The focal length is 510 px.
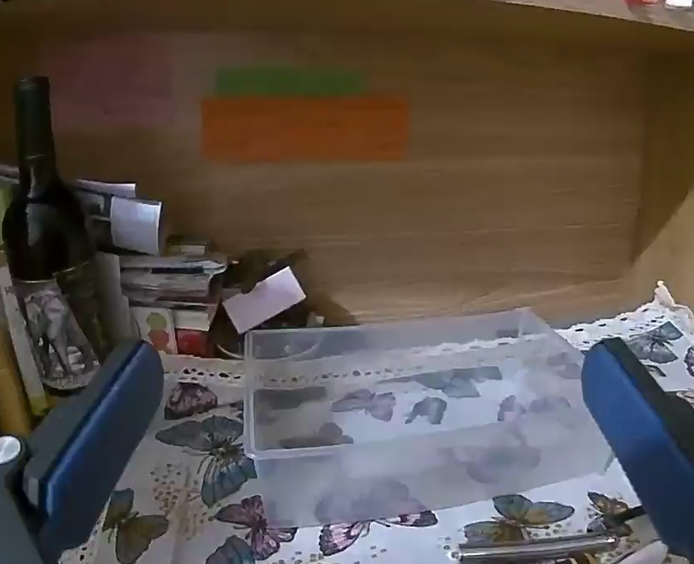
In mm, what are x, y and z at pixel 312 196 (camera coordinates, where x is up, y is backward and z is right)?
(86, -506, -36)

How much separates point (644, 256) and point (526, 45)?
30.7cm

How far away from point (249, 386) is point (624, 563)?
0.267 m

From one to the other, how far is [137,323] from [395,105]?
1.060 feet

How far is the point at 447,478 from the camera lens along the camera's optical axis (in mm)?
309

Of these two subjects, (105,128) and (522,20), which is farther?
(105,128)

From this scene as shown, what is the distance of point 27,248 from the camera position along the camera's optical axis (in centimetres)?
29.2

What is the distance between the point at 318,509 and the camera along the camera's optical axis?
301 millimetres

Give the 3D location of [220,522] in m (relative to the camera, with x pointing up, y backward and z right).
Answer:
(-0.165, -0.306, -0.085)

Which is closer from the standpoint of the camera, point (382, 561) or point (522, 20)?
point (382, 561)

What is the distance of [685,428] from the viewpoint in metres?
0.071

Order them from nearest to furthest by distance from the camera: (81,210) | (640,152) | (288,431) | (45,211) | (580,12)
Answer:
(580,12)
(45,211)
(81,210)
(288,431)
(640,152)

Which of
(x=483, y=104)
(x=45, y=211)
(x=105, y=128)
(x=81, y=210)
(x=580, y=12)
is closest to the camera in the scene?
(x=580, y=12)

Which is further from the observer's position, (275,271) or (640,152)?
(640,152)

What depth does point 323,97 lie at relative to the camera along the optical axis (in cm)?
46.9

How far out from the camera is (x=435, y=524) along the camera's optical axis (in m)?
0.309

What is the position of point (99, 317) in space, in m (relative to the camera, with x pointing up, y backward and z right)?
(-0.032, -0.337, -0.180)

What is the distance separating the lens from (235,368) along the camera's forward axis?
433mm

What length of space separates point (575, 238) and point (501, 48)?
248mm

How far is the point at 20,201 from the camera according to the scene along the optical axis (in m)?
0.291

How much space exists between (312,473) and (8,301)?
0.868 ft

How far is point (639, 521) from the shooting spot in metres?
0.282
